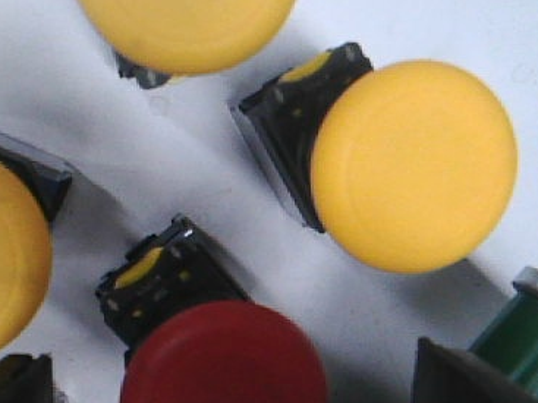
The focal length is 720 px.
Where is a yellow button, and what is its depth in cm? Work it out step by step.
Position in the image: (415, 153)
Endpoints: (338, 241), (488, 91)
Size in pixels = sqrt((488 - 338)**2 + (241 - 91)**2) = 212 px
Physical size ~ 3.7 cm
Distance = focal length * physical size / size in pixels = 720 * 3.7 / 212 = 12.6 cm
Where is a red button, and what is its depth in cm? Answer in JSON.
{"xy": [223, 394], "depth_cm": 12.9}
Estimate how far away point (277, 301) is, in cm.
21.0
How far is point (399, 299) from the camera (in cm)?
21.7
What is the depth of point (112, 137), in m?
0.190
